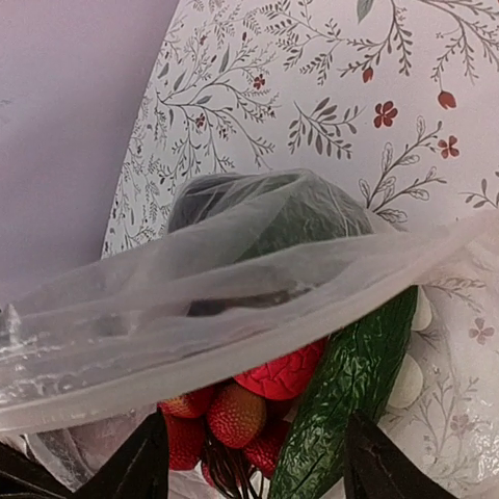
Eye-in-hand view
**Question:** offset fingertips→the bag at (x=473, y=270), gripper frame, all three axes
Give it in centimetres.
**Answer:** right by 10.6, up by 1.5, forward by 6.5

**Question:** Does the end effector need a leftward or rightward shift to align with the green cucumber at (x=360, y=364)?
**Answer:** right

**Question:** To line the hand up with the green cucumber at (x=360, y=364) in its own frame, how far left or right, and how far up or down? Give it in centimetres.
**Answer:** right by 4.8, down by 2.3

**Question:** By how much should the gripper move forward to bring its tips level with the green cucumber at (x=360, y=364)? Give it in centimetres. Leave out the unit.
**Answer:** 4.9

